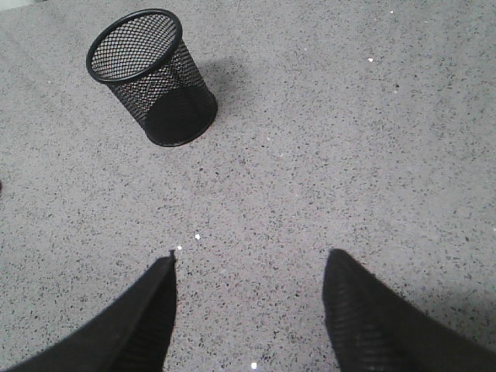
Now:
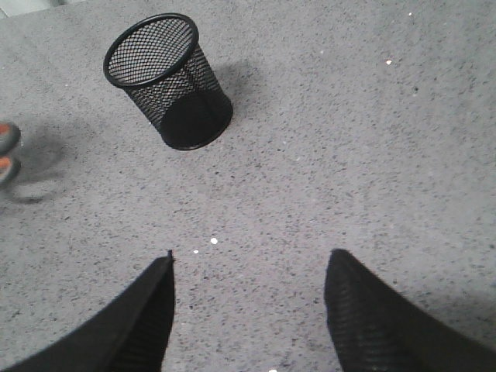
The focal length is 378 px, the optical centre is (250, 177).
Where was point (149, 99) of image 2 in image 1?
[133, 95]
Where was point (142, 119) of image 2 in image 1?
[126, 116]
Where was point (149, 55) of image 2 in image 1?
[133, 51]
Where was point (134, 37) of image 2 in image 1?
[117, 33]
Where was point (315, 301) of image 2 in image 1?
[297, 294]
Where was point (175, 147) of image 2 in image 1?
[159, 144]
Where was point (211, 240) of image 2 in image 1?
[195, 236]
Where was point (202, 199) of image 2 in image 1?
[186, 195]
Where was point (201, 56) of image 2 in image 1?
[186, 52]
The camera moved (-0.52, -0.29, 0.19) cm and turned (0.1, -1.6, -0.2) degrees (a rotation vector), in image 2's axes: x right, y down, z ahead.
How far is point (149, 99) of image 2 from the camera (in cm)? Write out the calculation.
Match in image 1: (133, 95)
Lens distortion: small
With the camera's turn undone = (133, 95) rotated by (-0.1, 1.6, 0.2) degrees = (145, 96)
Shift in x = 145 - 149 = -4 px, too small to triangulate
Estimated depth ≈ 32.0 cm
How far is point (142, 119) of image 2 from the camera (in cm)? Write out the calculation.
Match in image 1: (126, 116)
Lens distortion: small
With the camera's turn undone = (126, 116) rotated by (-0.1, 1.6, 0.2) degrees = (138, 117)
Shift in x = 138 - 142 = -4 px, too small to triangulate
Estimated depth ≈ 43.0 cm
